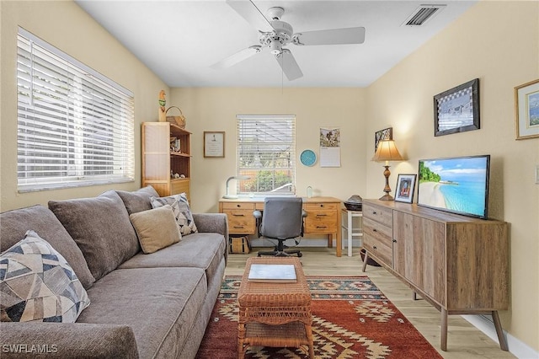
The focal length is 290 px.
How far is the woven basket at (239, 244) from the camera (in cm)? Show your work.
Opposite edges: (229, 245), (249, 245)
Physical size ≈ 28.7 cm
Apparent size = 249 − 229 = 20 px
Distance from the camera = focal length × physical size / apparent size = 290 × 28.7 / 20 = 416.1 cm
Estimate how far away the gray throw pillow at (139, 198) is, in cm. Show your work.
Opposite edges: (123, 203), (158, 194)
Physical size ≈ 32.2 cm
Apparent size = √((158 − 123)² + (203 − 194)²) = 36 px
Distance from the camera = focal length × physical size / apparent size = 290 × 32.2 / 36 = 259.4 cm
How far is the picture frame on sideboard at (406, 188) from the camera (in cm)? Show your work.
Opposite edges: (407, 173), (403, 202)
Physical size ≈ 30.8 cm
Apparent size = √((407 − 403)² + (202 − 173)²) = 29 px
Distance from the camera = focal length × physical size / apparent size = 290 × 30.8 / 29 = 308.0 cm
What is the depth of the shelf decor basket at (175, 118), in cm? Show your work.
Opposite edges: (167, 108), (184, 128)
Physical size ≈ 35.9 cm
Apparent size = √((184 − 167)² + (128 − 108)²) = 26 px
Distance from the camera = focal length × physical size / apparent size = 290 × 35.9 / 26 = 400.4 cm
